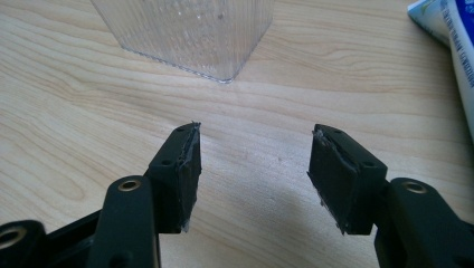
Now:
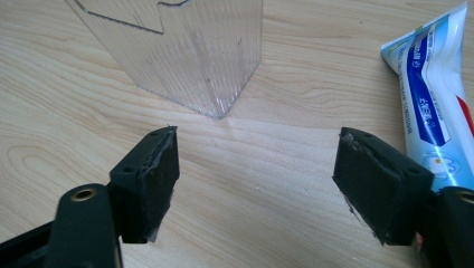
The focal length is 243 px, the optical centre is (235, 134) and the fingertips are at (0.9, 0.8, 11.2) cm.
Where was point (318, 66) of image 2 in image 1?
[338, 27]
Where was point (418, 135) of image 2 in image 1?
out of view
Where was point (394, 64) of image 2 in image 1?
[432, 19]
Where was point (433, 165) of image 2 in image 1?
out of view
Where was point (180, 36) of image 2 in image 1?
out of view
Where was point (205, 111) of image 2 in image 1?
[209, 75]
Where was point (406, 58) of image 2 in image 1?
[455, 5]
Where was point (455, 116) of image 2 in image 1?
out of view
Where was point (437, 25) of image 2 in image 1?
out of view
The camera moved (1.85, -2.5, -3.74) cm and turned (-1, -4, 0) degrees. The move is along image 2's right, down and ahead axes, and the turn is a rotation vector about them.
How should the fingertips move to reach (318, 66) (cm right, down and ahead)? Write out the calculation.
In image 1: (338, 27)
Lens distortion: small
With the camera's turn undone = (338, 27) rotated by (1, 4, 0) degrees = (360, 18)
Parallax in y = 18 - 66 = -48 px
Pixels from centre = 18 - 134 = -116 px
Depth = (focal length · move down - pixels from centre · move ahead) / parallax = (243 · (-2.5) - (-116) · (-3.74)) / (-48) = (-607.5 - 433.84) / (-48) = -1041.34 / (-48) = 21.7 cm
Right of the camera = (x - centre x) · depth / focal length = (318 - 235) · 21.7 / 243 = 7.4 cm
Down from the camera = (y - centre y) · depth / focal length = (66 - 134) · 21.7 / 243 = -6.1 cm
From the fingertips = (right, down, depth) - fingertips = (7.4, -6.1, 21.7) - (0.9, 0.8, 11.2) = (6.5, -6.9, 10.5) cm
Between the fingers? no
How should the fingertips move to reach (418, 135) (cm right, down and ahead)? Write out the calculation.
In image 1: out of view, so can't triangulate
Depth ≈ 14.0 cm
Right of the camera = (x - centre x) · depth / focal length = (418 - 235) · 14.0 / 243 = 10.5 cm
Down from the camera = (y - centre y) · depth / focal length = (135 - 134) · 14.0 / 243 = 0.1 cm
From the fingertips = (right, down, depth) - fingertips = (10.5, 0.1, 14.0) - (0.9, 0.8, 11.2) = (9.6, -0.7, 2.8) cm
Between the fingers? no
